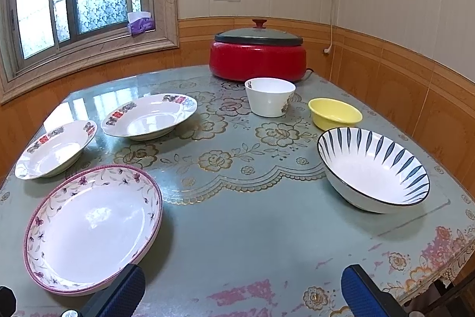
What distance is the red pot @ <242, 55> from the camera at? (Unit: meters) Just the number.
0.592
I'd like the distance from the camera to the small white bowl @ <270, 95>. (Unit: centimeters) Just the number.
43.8
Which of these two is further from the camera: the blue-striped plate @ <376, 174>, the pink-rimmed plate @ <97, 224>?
blue-striped plate
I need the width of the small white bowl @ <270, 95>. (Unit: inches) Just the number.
3.5
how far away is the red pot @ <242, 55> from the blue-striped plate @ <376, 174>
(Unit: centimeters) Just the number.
48.8
